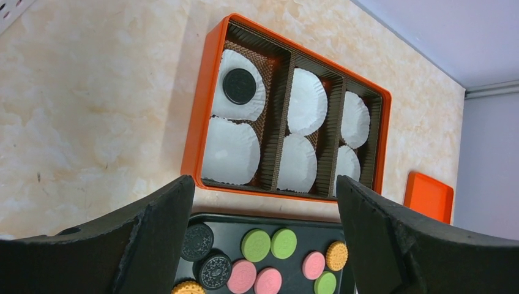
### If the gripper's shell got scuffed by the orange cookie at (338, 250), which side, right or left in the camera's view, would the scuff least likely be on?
left

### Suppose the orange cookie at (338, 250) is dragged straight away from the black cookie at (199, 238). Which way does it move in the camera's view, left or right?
right

